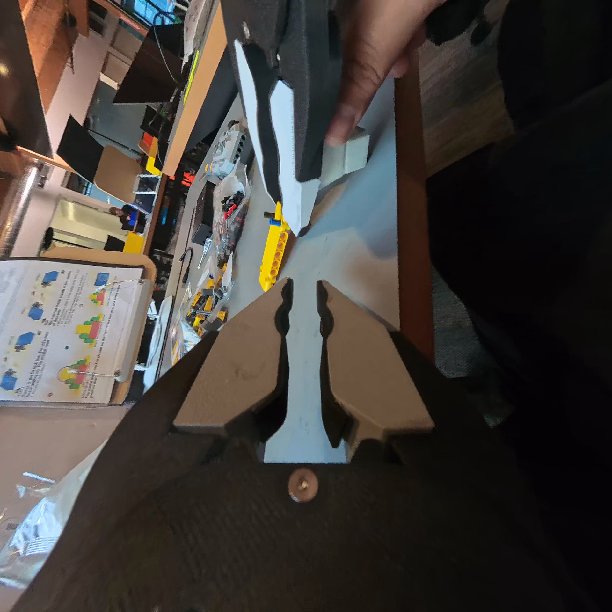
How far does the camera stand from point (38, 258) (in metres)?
0.544

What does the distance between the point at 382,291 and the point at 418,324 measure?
0.024m

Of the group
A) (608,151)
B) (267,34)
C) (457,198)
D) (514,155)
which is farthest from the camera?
(457,198)

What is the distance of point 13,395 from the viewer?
18.18 inches

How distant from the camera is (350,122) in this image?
0.408 feet

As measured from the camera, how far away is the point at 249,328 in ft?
0.314

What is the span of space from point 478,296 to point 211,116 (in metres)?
0.715

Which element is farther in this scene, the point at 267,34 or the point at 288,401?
the point at 288,401

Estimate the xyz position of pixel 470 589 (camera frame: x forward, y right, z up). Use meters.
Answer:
(0.038, 0.025, -0.042)

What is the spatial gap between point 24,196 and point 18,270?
6927mm

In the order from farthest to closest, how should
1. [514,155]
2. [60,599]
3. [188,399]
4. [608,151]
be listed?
1. [514,155]
2. [608,151]
3. [188,399]
4. [60,599]

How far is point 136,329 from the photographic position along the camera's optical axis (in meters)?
0.525

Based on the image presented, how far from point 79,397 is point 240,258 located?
0.443 meters

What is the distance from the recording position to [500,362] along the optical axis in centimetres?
24.0

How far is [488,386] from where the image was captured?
0.597 metres

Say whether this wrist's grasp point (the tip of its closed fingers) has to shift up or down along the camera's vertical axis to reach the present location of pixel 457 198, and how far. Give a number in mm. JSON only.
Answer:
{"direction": "up", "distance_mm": 88}

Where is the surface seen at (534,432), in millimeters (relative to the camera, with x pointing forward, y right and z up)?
(195, 173, -96)

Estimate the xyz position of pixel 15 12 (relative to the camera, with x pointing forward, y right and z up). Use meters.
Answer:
(3.129, -3.541, 3.576)

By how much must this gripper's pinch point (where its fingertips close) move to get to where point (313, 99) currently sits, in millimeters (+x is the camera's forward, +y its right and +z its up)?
(-52, 3, 65)

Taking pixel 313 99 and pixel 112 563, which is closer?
pixel 112 563

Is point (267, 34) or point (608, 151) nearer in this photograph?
point (267, 34)

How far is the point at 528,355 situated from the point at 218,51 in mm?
659

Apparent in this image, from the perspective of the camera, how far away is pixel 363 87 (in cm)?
11.3

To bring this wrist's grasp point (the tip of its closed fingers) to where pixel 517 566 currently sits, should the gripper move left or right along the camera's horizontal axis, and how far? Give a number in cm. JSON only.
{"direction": "right", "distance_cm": 3.4}

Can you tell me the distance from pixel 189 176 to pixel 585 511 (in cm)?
386.4

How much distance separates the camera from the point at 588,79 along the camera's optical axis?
1.302 feet

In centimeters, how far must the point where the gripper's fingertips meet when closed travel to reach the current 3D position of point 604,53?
59.3
